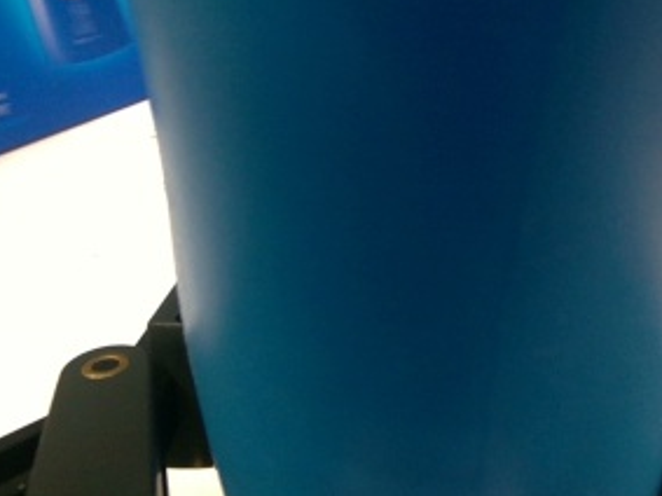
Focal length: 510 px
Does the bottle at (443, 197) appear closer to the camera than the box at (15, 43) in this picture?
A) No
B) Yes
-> B
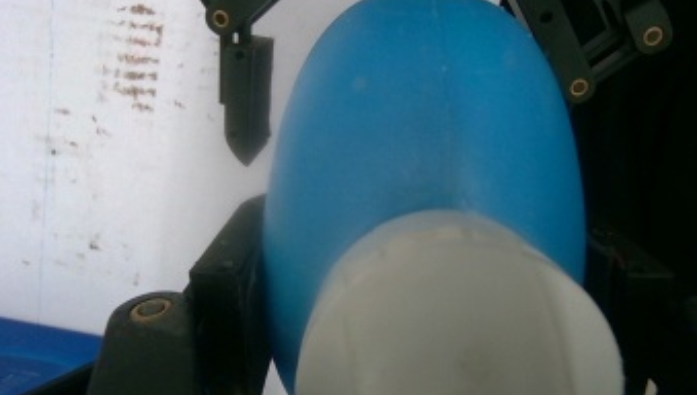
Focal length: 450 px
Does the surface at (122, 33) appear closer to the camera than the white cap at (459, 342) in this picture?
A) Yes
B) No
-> B
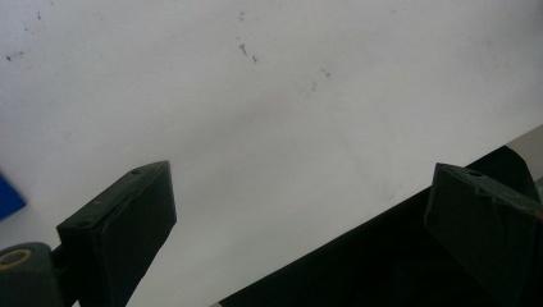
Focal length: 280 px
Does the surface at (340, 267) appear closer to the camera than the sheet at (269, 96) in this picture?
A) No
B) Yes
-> A
